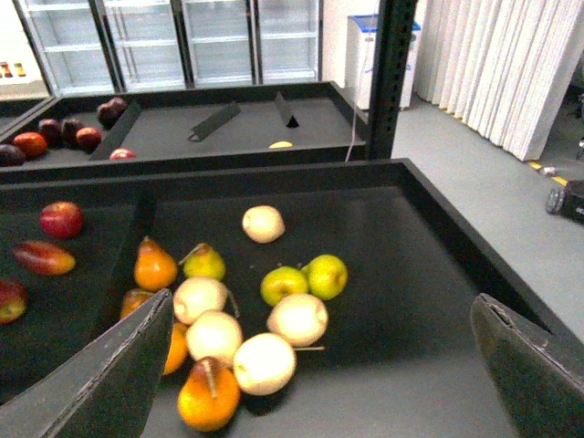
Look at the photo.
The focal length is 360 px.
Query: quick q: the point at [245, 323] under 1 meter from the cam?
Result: Yes.
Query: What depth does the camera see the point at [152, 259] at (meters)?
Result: 0.672 meters.
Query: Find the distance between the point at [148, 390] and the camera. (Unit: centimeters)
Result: 8.6 centimeters.
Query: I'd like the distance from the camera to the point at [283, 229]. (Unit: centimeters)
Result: 79.4 centimeters.
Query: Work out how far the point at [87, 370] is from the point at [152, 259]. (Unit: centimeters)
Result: 64.4 centimeters.
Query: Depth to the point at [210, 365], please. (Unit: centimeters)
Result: 46.7 centimeters.
